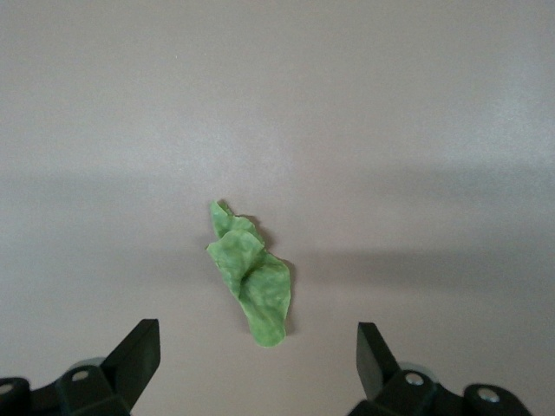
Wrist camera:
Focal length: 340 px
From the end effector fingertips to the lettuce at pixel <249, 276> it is 15.5 centimeters.
